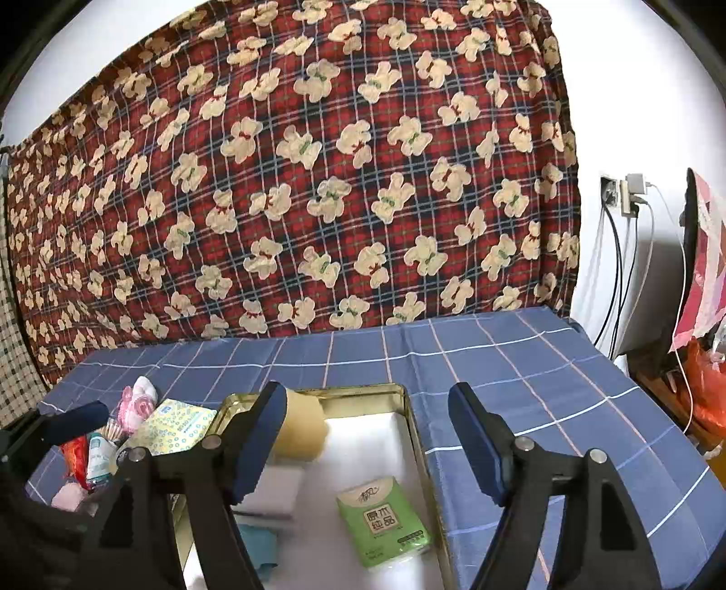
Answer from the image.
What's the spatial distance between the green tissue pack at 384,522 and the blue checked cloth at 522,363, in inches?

Roughly 11.8 in

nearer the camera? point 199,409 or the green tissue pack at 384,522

The green tissue pack at 384,522

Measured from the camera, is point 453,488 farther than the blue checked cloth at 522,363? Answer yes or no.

No

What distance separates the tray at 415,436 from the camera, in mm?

Roughly 217 mm

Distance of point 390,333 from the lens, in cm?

Roughly 48.5 cm

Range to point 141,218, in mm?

Roughly 372 mm

